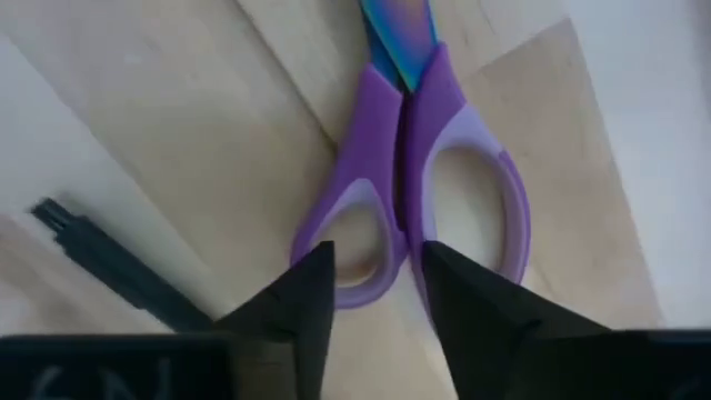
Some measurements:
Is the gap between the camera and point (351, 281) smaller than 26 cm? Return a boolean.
true
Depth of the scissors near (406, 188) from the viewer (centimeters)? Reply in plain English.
Around 10.3 cm.
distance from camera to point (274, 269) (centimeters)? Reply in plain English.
12.4 cm.
